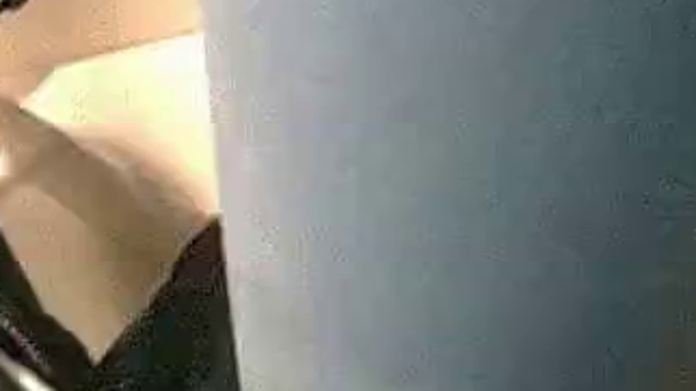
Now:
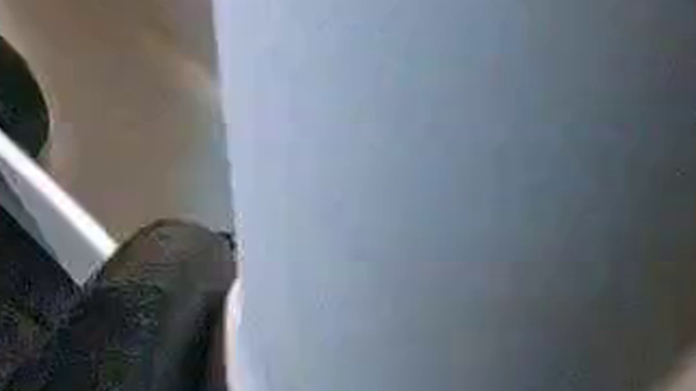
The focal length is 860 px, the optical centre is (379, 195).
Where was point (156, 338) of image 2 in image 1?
on the gripper
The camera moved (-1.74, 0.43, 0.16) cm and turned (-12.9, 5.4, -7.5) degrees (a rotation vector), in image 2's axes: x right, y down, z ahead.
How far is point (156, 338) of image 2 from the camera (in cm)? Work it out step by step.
Match in image 1: it moves with the camera, so can't triangulate
Depth: about 7.9 cm
